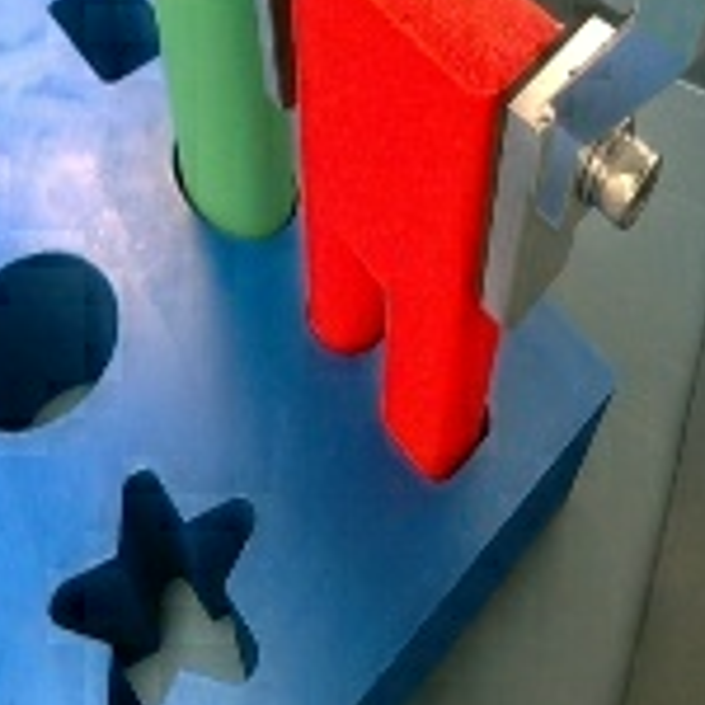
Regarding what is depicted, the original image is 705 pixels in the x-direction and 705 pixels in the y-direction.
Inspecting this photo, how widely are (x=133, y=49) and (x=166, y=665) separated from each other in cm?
16.4

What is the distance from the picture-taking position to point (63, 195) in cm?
21.0

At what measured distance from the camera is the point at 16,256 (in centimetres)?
19.9

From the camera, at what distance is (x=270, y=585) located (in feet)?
0.54

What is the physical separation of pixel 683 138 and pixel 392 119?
22.8 cm

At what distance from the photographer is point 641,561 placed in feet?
0.72

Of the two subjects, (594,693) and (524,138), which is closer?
(524,138)

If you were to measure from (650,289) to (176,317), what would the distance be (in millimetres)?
173

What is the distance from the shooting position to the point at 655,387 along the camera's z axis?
248mm

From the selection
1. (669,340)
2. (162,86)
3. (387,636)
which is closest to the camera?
(387,636)

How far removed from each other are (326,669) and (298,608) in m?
0.01

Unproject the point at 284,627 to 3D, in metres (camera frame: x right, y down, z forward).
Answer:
(-0.014, 0.044, 0.159)

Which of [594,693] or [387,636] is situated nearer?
[387,636]

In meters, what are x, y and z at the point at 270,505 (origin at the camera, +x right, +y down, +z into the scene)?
(-0.019, 0.026, 0.172)

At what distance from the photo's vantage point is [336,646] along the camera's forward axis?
6.22 inches

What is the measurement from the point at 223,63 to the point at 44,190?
7.2 centimetres

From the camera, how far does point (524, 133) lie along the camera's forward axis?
102 millimetres

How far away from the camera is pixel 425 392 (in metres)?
0.15

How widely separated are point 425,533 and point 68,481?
0.272ft

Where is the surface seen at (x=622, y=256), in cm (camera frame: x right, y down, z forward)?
(10.2, -2.7, 27.3)

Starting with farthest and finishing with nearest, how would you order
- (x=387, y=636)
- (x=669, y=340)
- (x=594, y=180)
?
(x=669, y=340) > (x=387, y=636) > (x=594, y=180)

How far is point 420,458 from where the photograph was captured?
0.563 feet

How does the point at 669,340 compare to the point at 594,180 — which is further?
the point at 669,340
